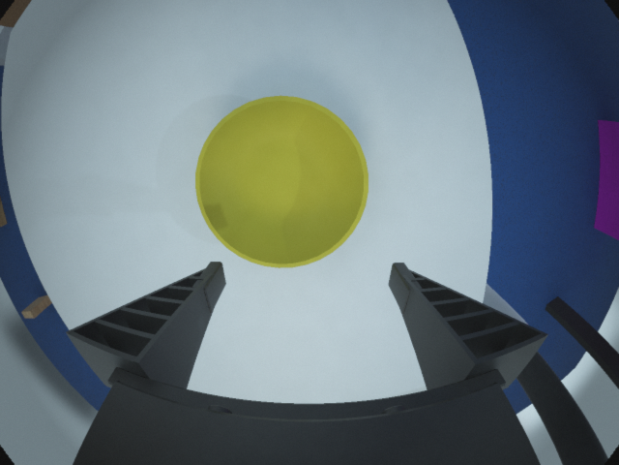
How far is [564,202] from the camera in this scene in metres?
0.762

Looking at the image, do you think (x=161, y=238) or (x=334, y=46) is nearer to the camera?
(x=334, y=46)

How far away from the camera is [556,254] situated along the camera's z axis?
34.46 inches

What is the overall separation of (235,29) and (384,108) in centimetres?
12.3

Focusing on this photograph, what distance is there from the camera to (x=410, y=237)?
17.1 centimetres

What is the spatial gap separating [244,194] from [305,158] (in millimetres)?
48

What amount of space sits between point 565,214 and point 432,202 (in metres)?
1.572

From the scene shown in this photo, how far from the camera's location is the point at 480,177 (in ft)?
0.503

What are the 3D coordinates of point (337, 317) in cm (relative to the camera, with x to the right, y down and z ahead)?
(2.5, 7.5, 19.7)

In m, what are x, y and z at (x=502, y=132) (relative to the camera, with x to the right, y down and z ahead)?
(0.801, -0.416, 0.671)

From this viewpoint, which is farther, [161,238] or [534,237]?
[534,237]

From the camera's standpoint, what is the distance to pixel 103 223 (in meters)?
0.166

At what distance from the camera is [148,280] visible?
0.612 ft

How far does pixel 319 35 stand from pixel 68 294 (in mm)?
438

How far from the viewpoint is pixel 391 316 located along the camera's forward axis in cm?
19.8

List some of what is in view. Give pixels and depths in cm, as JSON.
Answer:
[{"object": "bowl", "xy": [281, 181], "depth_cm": 15.3}]

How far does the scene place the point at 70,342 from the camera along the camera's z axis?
1.212 meters

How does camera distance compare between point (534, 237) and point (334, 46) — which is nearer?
point (334, 46)
